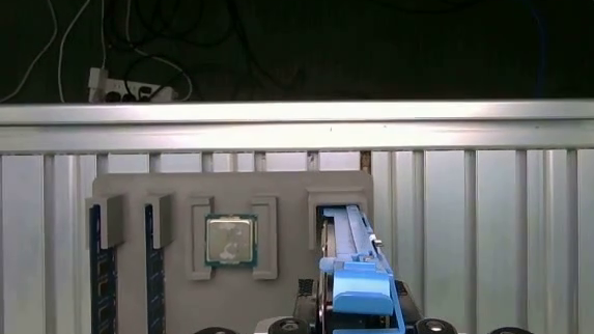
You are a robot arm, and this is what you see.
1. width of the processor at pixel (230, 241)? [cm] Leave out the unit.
3.6
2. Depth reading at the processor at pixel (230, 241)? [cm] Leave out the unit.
29.0
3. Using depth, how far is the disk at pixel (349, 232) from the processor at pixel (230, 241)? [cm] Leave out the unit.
12.2
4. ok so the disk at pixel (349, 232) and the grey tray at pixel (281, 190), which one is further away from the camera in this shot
grey tray
